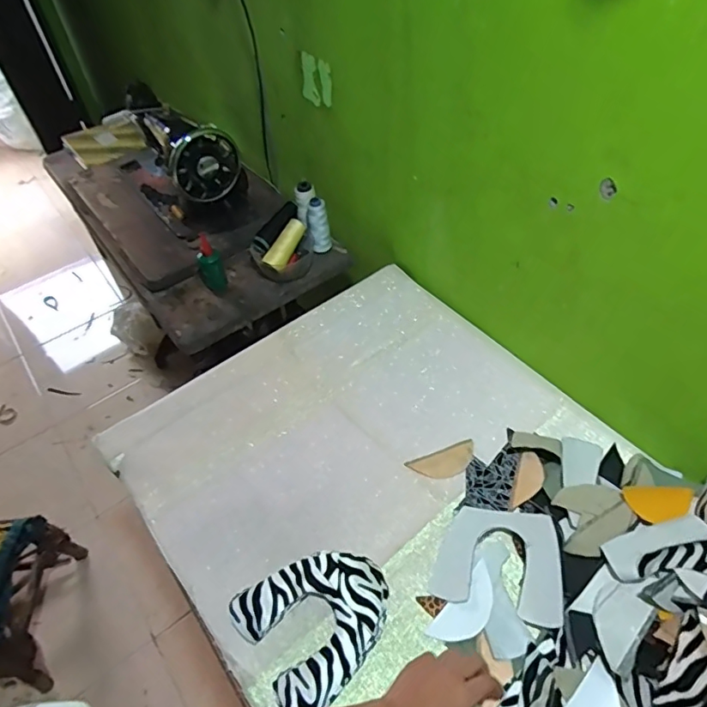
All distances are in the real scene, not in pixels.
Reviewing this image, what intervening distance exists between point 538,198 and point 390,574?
1.678ft

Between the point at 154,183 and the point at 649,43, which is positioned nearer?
the point at 649,43

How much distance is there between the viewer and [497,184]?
70.3cm

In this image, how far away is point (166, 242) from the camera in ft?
3.606

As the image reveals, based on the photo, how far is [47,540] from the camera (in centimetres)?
122.3

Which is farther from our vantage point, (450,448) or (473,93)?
(450,448)

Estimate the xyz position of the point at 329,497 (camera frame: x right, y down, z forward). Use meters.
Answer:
(-0.034, 0.200, 0.723)

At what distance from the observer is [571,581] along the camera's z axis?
0.601 metres

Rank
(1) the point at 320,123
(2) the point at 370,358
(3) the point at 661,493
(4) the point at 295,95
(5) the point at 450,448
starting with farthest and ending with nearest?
(4) the point at 295,95
(1) the point at 320,123
(2) the point at 370,358
(5) the point at 450,448
(3) the point at 661,493

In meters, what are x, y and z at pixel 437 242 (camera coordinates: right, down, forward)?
(0.141, -0.187, 0.875)

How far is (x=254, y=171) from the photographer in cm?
127.0

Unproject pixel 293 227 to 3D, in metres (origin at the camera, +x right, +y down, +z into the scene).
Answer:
(-0.117, -0.242, 1.002)

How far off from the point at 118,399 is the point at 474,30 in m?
1.590

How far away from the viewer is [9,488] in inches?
60.84

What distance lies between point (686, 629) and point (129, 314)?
173.0 cm

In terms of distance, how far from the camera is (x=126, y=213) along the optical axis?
1.212m

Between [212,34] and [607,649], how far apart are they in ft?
4.333

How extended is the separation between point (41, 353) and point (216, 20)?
4.660 ft

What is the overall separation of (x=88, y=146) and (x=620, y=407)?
134.3cm

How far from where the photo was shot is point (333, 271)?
3.457ft

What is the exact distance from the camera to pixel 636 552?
1.949 feet

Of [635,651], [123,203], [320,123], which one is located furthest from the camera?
[123,203]
